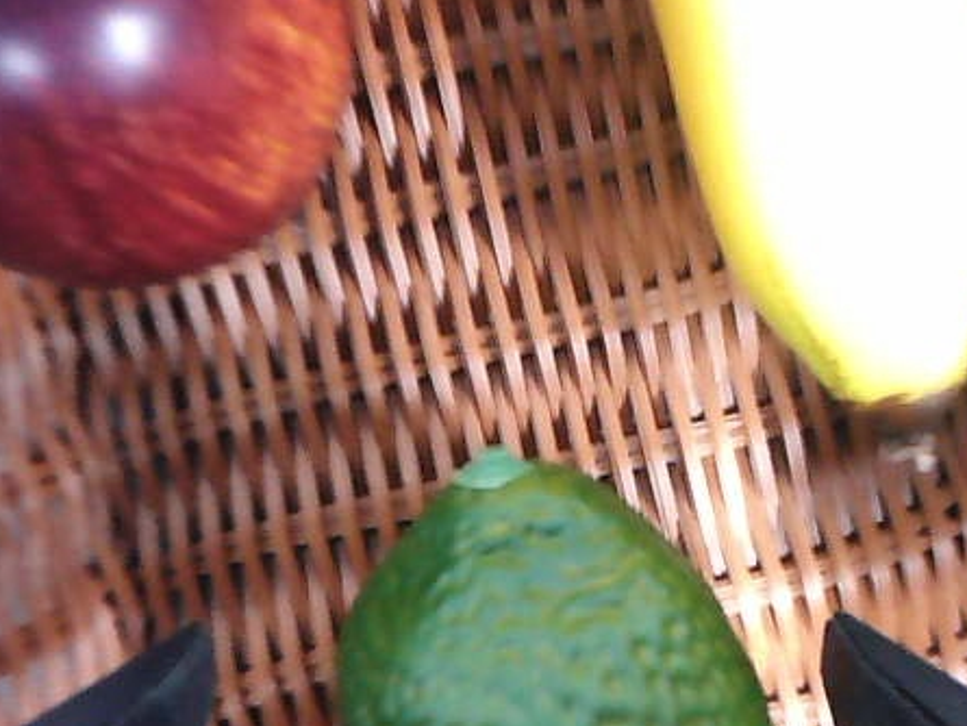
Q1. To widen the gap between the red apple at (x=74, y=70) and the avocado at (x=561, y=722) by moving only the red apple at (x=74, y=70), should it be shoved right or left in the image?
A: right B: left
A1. B: left

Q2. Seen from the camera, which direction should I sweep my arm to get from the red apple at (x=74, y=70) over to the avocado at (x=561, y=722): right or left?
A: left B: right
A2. B: right

